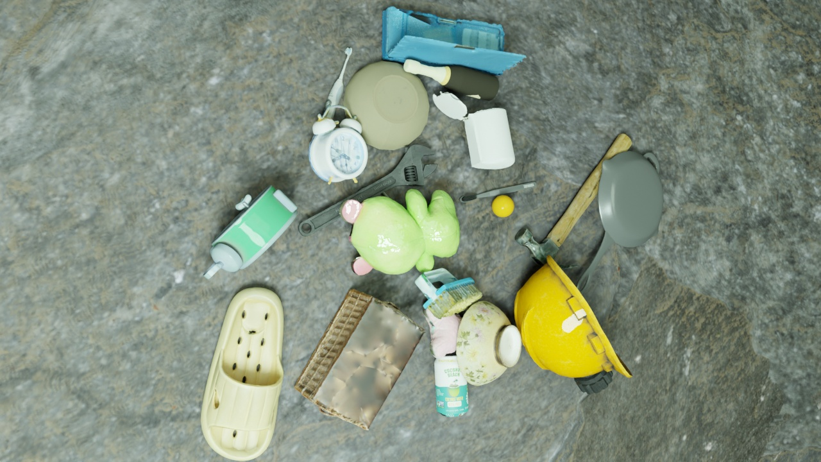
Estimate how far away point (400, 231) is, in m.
0.904
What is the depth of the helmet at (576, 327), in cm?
103.5
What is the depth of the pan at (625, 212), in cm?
115.4
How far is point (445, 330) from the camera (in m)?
0.986
